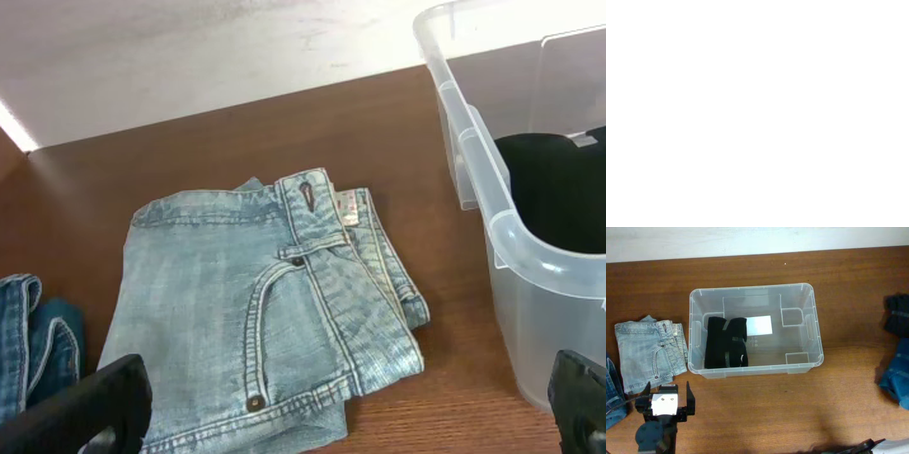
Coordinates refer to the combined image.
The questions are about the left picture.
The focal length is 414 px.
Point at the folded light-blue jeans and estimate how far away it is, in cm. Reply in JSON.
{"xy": [264, 305], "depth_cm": 27.4}
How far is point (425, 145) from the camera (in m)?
0.427
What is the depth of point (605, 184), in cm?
23.1
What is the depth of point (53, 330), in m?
0.275
